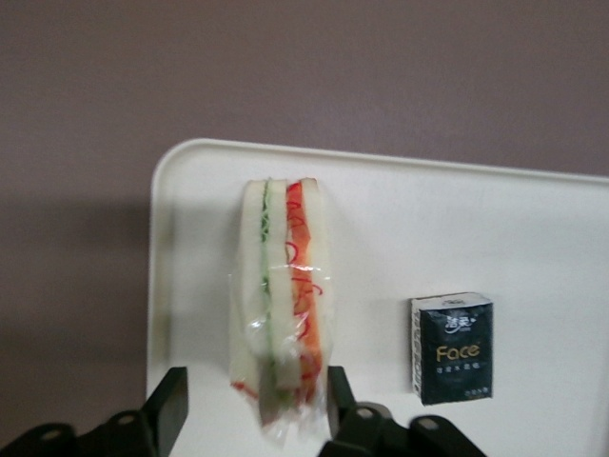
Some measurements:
**Tell me how far it is between point (367,214) and point (135,123). I need it in centimetres. Tell me briefly.**
They're about 17.1 centimeters apart.

**Is point (125,440) located more distant from the camera compared to point (135,123)?**
No.

**Give me the direct distance from point (225,154) to point (68,173). I need it in centimetres. Tell me briefly.**
Roughly 10.3 centimeters in a straight line.

